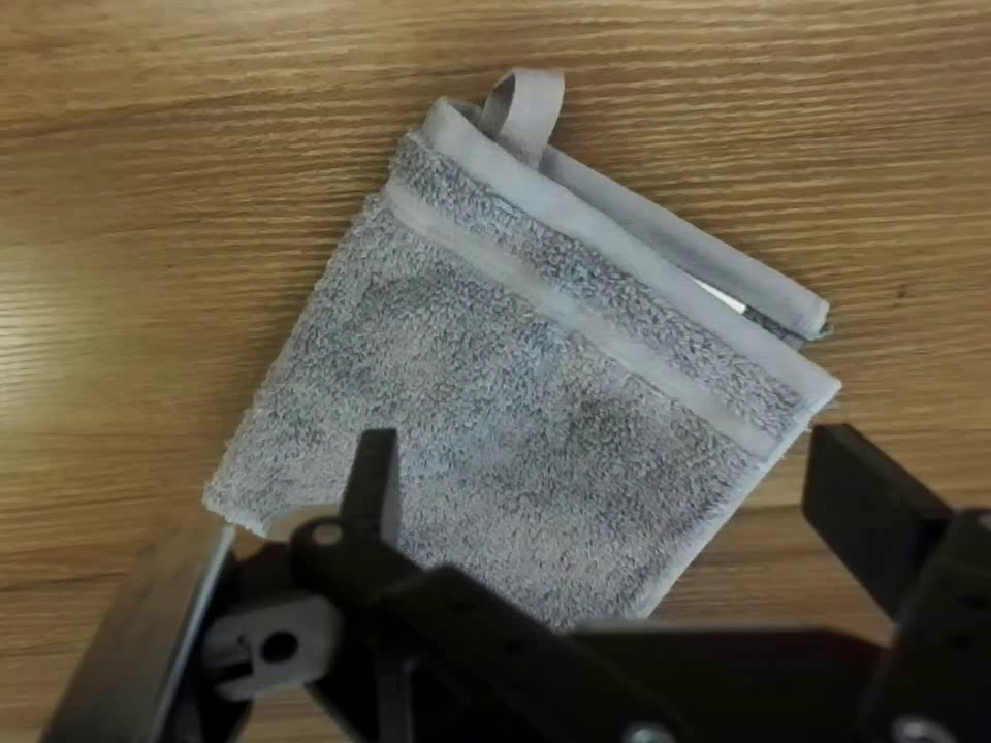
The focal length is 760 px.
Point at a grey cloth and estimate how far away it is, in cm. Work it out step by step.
Position in the image: (596, 404)
Edge pixels: (337, 251), (695, 554)
Size in pixels = √((695 - 337)² + (554 - 251)²) = 469 px
Physical size ≈ 17.7 cm
Distance from the camera = focal length × physical size / size in pixels = 760 × 17.7 / 469 = 28.7 cm
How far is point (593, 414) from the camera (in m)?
0.281
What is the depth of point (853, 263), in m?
0.266
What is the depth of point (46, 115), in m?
0.261
